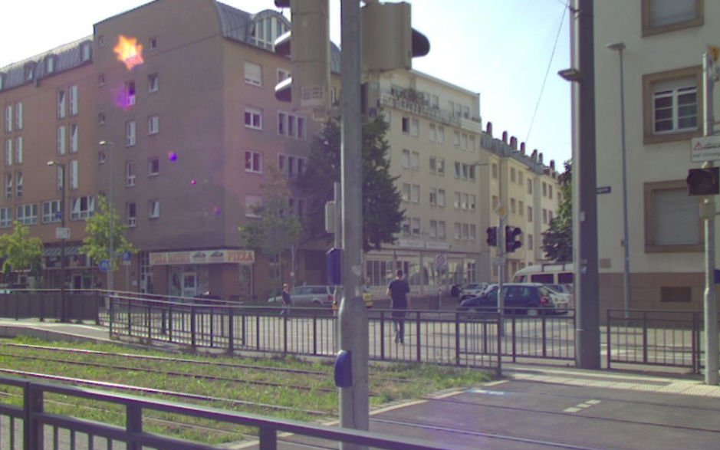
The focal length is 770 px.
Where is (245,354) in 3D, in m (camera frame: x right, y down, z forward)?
(-2.32, 2.53, 15.15)

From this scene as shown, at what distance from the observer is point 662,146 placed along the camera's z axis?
23.6 m

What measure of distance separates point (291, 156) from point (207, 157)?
676 centimetres

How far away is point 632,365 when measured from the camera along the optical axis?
1335cm

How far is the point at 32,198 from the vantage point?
5833 centimetres

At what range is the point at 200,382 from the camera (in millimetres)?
10911

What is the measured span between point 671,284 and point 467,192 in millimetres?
50889

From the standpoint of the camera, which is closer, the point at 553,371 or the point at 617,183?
the point at 553,371

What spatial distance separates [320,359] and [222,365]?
1.76 metres

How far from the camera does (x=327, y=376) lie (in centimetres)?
1149

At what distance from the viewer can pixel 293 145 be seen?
5107 cm

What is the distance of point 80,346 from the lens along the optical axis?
668 inches

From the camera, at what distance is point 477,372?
11.7 meters

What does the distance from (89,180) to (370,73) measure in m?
53.4

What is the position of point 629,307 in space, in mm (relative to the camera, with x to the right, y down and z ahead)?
(4260, 1291, 12946)

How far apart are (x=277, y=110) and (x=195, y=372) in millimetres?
38735

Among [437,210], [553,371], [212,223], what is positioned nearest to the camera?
[553,371]

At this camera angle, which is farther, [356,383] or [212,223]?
[212,223]

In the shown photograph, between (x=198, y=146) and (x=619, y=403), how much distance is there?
40.3 meters

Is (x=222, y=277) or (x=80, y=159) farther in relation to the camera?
(x=80, y=159)

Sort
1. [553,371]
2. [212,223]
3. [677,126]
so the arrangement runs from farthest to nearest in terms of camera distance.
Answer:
[212,223] > [677,126] > [553,371]

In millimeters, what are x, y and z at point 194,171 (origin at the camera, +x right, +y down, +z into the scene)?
(-10328, -3247, 46713)

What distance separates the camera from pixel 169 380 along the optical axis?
1143cm
